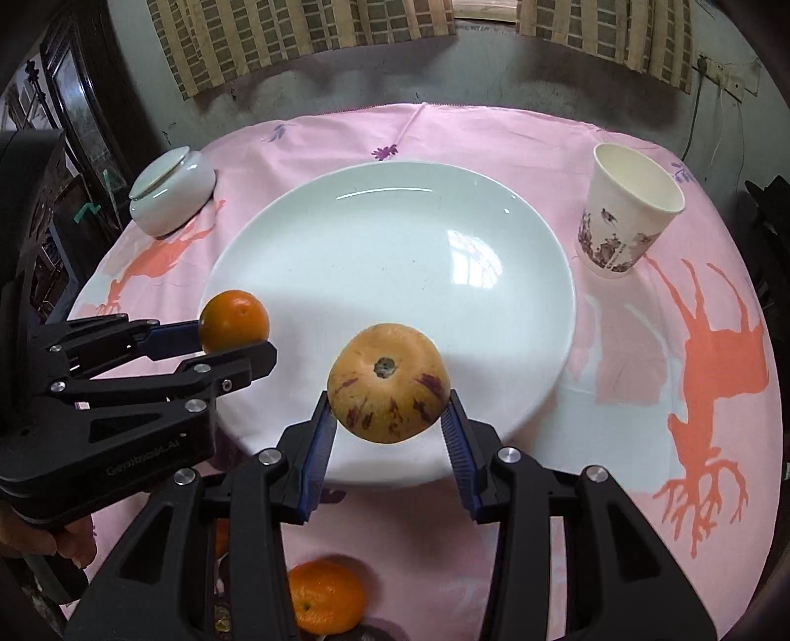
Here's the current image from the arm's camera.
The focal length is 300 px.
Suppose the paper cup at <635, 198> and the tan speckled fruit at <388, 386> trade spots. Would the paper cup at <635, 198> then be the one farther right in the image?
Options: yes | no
no
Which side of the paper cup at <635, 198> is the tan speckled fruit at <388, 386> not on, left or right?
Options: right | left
right
